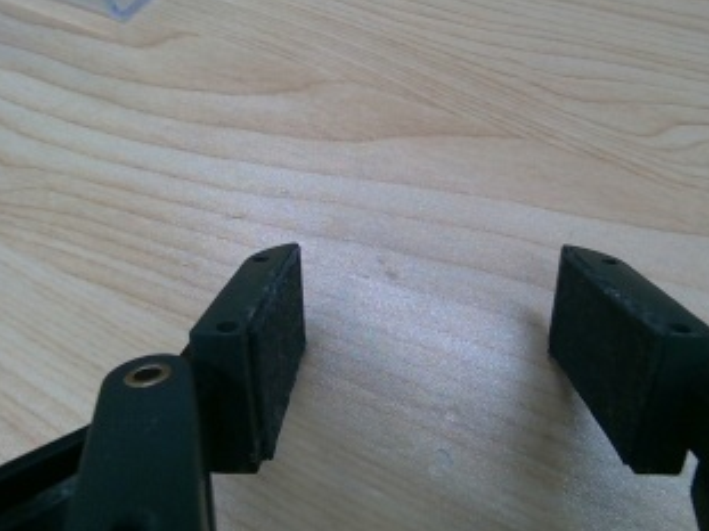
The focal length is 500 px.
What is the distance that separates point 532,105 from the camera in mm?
145

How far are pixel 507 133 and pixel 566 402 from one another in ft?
0.253

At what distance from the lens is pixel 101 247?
132 millimetres

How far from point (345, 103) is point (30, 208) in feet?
0.298

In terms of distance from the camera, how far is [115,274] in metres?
0.128

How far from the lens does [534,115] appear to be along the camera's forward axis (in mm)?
144

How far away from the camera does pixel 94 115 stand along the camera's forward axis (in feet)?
0.498

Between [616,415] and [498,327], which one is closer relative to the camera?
[616,415]

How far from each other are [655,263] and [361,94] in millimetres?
95

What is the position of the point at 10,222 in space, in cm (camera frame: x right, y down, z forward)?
(-9.0, -1.1, 13.7)

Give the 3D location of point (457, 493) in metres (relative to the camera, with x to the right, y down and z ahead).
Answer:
(0.021, 0.047, 0.100)

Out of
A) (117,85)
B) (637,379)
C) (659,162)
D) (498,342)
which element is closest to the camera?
(637,379)

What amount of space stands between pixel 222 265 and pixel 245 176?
1.08 inches

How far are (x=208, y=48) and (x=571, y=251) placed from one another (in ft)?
0.427

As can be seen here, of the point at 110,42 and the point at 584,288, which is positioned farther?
the point at 110,42

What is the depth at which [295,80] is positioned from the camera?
15.4cm

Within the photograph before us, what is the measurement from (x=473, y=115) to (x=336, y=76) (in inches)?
1.73

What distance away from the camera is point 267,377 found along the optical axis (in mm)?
75

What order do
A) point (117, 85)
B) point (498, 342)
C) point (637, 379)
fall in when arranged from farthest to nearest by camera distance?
point (117, 85), point (498, 342), point (637, 379)

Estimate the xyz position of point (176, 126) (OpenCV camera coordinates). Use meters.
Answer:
(-0.052, -0.041, 0.148)

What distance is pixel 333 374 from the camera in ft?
0.371

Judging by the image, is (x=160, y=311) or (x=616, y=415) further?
(x=160, y=311)

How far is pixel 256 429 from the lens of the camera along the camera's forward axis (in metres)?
0.072
